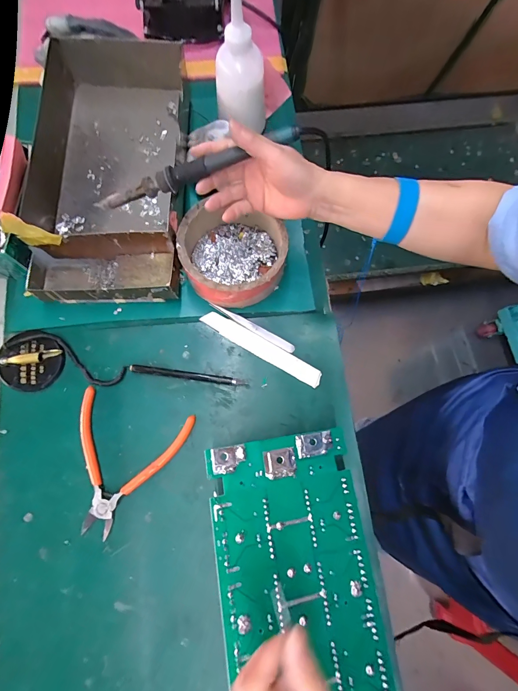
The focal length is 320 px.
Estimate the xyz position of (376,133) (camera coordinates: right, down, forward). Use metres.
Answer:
(0.416, -0.748, 1.146)

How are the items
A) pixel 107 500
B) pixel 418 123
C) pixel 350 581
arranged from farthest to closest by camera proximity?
pixel 418 123
pixel 107 500
pixel 350 581

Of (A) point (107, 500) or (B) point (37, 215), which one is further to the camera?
(B) point (37, 215)

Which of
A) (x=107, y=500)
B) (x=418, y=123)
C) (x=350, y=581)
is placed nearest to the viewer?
(x=350, y=581)

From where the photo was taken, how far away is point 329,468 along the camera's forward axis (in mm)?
322

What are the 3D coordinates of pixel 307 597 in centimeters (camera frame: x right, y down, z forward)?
(4.2, 22.0, 28.3)

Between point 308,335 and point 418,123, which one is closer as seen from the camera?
point 308,335

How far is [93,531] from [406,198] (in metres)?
0.466

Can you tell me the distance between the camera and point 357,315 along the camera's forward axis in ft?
3.841

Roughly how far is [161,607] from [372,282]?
0.977m

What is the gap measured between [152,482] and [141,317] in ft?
0.615

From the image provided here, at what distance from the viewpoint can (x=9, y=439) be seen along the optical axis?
1.169ft

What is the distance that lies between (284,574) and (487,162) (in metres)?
1.480

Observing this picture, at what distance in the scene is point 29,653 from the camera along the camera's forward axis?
1.019 ft

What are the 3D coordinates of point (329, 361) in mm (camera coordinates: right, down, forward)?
(84, 19, 385)

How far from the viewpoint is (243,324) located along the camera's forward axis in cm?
38.8

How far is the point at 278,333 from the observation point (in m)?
0.392

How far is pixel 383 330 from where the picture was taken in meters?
1.184

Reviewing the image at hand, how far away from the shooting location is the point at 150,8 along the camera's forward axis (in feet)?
1.500

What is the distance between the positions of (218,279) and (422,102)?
1.142 m

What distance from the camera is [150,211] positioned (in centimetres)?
41.4

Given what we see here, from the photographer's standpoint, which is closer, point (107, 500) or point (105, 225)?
point (107, 500)

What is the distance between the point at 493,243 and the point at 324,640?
1.249 ft
